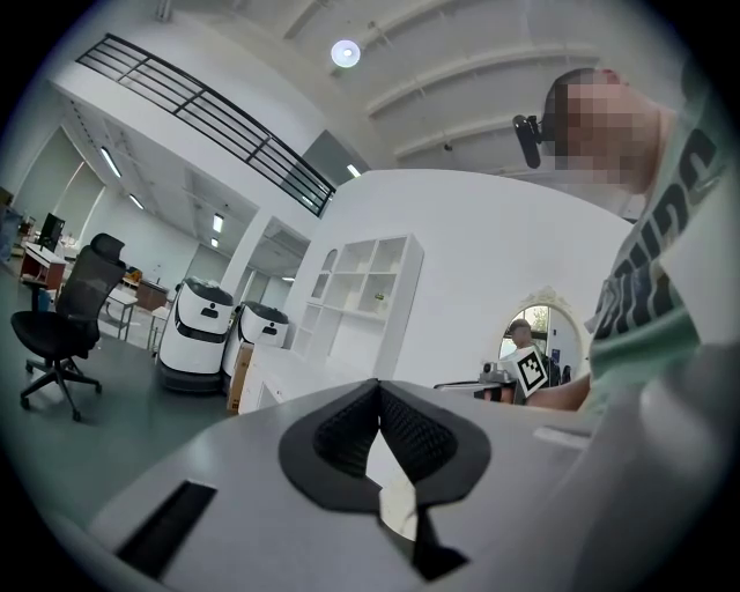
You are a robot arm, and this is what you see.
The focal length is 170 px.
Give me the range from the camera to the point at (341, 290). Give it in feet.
I'd say 5 feet.

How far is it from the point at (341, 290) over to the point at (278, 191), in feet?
It's about 7 feet.

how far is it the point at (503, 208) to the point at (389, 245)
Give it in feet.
Best guess: 3 feet.

